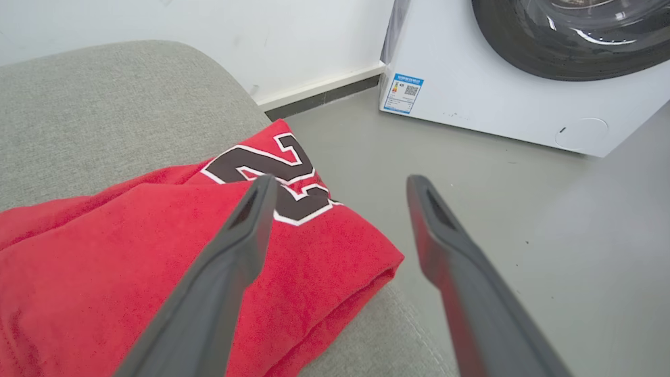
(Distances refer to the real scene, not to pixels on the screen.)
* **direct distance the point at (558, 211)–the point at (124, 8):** 925 millimetres
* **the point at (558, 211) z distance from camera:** 759 millimetres
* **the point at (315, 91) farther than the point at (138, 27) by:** 283 millimetres
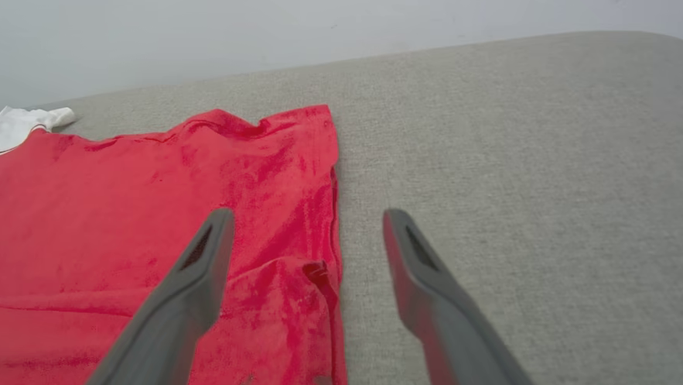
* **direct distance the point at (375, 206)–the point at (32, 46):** 627 millimetres
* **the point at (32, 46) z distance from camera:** 537 millimetres
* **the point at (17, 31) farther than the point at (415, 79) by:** 173 millimetres
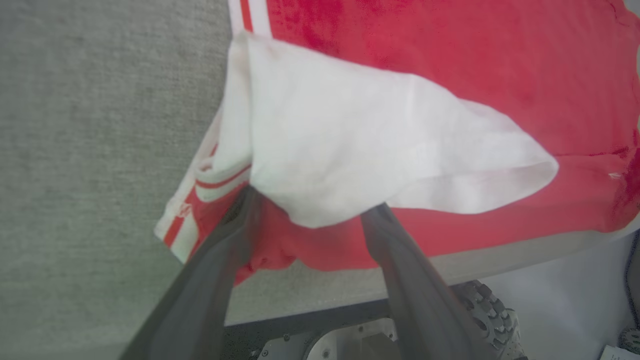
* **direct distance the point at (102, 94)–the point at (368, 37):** 120 millimetres
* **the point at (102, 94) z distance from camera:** 86 millimetres
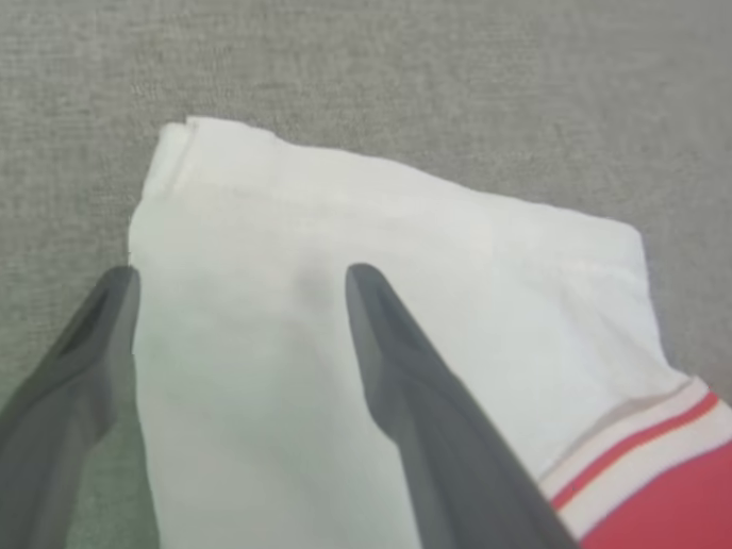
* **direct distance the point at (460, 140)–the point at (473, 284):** 44 millimetres
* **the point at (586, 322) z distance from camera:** 170 millimetres
